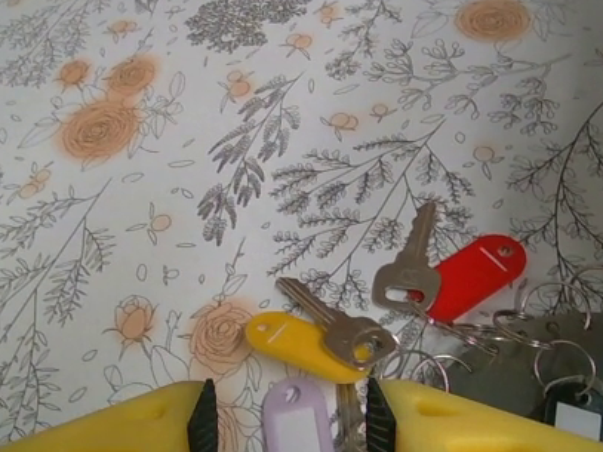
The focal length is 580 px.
Which is farther from the robot gripper's fingertips: the red tag at <476, 273>, or the yellow-headed key?
the red tag

If you use the red tag at <476, 273> as a reference, is the pale lilac tag at <300, 446> on the left or the right in the photo?
left

If the gripper has to get closer to the pale lilac tag at <300, 446>, which way should it move vertically in the image, down or up?
down

